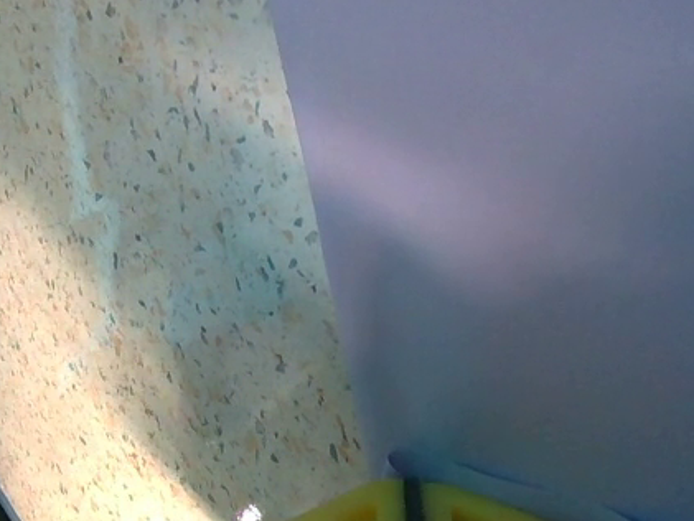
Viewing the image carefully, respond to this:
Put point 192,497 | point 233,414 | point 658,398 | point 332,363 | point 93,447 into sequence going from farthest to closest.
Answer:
point 93,447
point 192,497
point 233,414
point 332,363
point 658,398

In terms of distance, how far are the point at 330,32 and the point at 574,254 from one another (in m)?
0.04

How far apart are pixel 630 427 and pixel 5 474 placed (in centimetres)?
31.2

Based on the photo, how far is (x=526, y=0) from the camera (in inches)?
2.43

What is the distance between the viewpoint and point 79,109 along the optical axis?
0.14 metres

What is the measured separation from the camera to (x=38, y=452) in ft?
0.81

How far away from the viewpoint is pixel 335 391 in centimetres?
10.1

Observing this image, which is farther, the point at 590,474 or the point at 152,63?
the point at 152,63

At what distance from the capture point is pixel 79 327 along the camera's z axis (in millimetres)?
179

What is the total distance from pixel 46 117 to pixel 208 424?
0.08 meters

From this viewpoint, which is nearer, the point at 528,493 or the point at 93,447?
the point at 528,493

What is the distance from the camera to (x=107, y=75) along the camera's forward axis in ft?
0.43

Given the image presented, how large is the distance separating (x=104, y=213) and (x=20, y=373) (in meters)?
0.12

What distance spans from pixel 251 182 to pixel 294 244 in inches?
0.50

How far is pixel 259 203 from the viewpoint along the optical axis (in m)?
0.10

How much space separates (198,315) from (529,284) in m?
0.08

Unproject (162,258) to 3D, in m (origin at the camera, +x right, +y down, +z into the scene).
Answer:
(-0.037, 0.000, 0.133)

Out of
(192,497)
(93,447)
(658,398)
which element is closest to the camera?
(658,398)

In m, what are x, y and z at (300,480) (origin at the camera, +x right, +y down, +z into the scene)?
(-0.008, 0.040, 0.116)

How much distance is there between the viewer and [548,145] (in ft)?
0.21

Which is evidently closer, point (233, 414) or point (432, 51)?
point (432, 51)

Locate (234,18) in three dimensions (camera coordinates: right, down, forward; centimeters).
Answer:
(-1.6, -3.5, 9.6)

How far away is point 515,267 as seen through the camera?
7.0 centimetres
